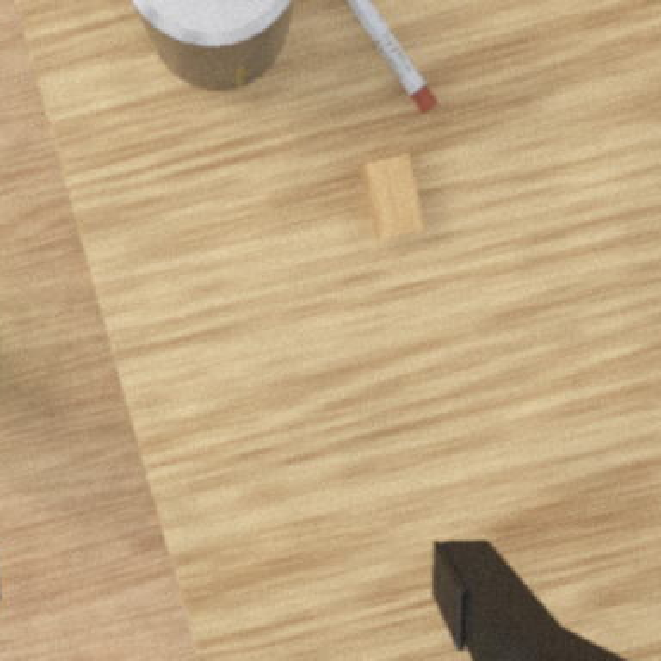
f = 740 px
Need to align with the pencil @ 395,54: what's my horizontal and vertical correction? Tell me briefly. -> You'd go 7.8 centimeters right and 14.6 centimeters up.
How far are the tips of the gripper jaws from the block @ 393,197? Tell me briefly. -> 28.8 centimeters, roughly.
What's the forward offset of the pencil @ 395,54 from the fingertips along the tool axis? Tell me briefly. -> 27.8 centimeters along the approach axis.
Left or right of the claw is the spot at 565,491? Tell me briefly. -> Easy: right.
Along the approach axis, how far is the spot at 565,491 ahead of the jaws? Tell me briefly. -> Estimated 28.8 centimeters.
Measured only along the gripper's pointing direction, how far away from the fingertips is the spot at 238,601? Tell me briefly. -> Approx. 28.2 centimeters.
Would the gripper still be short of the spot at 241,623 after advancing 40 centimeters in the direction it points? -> no
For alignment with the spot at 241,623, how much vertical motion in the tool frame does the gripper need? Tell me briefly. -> 17.8 centimeters down relative to the gripper axis.
